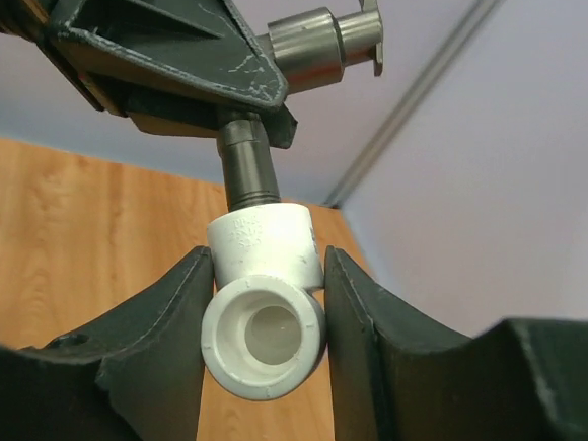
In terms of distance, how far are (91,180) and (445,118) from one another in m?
0.59

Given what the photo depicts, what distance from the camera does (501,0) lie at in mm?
704

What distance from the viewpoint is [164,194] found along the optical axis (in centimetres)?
67.1

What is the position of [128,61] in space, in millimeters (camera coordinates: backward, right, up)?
(-145, -57, 55)

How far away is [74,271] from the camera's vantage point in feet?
1.63

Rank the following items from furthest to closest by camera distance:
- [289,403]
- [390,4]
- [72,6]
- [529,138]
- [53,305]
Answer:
1. [390,4]
2. [529,138]
3. [289,403]
4. [53,305]
5. [72,6]

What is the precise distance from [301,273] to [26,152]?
23.45 inches

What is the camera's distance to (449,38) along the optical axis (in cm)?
74.9

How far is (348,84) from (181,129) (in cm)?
62.5

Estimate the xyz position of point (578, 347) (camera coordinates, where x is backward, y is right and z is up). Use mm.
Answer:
(-35, 22, -10)

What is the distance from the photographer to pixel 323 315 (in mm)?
133

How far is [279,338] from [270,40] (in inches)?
4.17

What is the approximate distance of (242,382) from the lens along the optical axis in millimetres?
123

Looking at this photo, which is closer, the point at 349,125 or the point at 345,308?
the point at 345,308

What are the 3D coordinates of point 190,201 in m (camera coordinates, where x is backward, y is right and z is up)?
(-0.692, -0.168, 0.031)

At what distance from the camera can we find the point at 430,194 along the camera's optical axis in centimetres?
76.5

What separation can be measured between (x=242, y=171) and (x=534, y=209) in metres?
0.58

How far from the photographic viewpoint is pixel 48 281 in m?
0.47

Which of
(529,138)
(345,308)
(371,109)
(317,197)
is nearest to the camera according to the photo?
(345,308)

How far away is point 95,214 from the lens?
1.875 ft

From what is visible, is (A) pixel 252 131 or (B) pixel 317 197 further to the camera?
(B) pixel 317 197

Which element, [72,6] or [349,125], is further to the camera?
[349,125]

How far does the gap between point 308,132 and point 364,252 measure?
0.26 metres
